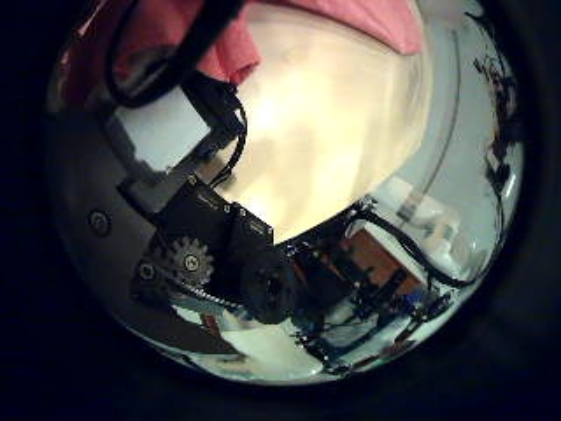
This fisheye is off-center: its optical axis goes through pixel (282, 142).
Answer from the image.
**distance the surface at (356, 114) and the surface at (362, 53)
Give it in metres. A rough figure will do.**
0.07 metres.

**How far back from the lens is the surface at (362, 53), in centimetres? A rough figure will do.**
11 centimetres.

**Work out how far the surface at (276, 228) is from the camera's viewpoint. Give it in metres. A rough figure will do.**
0.16 metres.

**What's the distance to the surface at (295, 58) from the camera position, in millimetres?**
90 millimetres.

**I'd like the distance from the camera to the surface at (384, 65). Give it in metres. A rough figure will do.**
0.14 metres.

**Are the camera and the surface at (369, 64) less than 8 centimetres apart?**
No.

